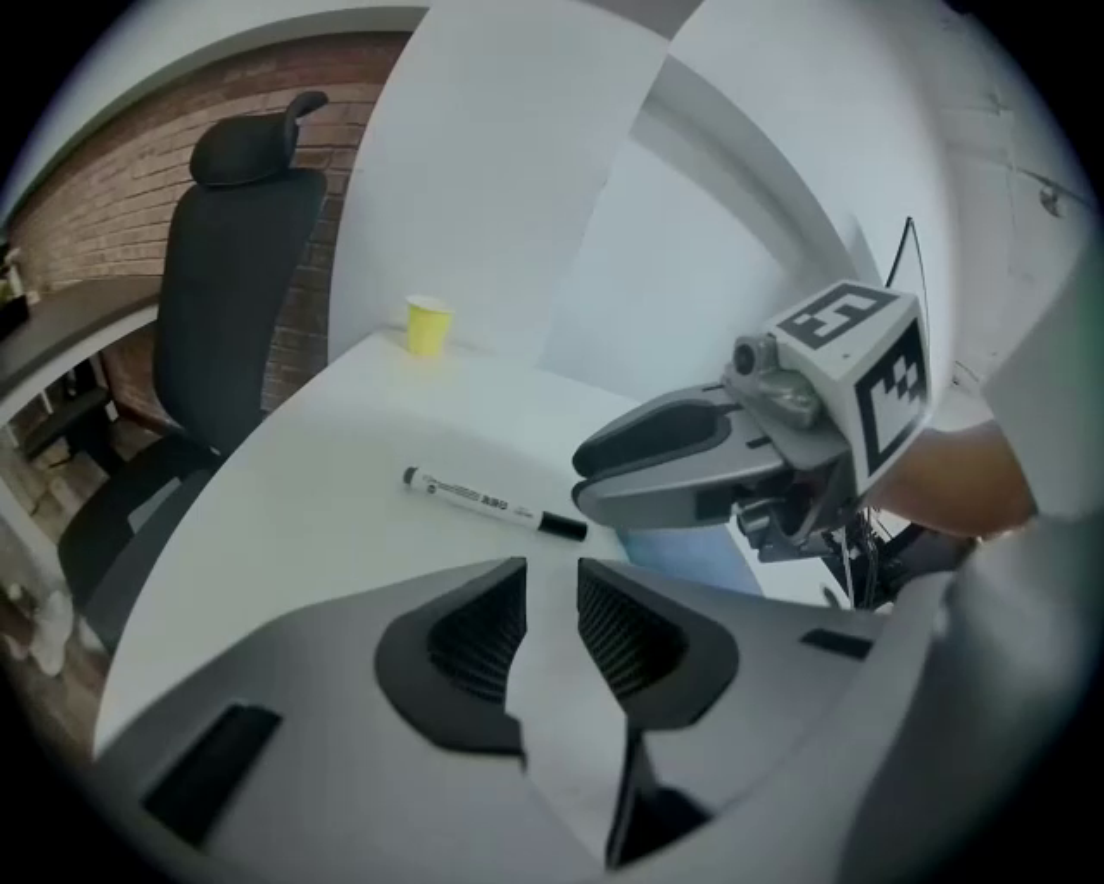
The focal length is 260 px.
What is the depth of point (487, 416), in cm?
30.2
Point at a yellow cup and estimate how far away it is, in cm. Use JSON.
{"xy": [432, 318], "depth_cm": 32.4}
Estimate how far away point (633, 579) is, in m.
0.078
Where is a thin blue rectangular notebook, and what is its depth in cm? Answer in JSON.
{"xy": [687, 553], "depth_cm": 22.2}
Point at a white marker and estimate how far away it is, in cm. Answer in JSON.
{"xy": [416, 477], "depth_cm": 17.9}
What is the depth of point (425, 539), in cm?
15.8
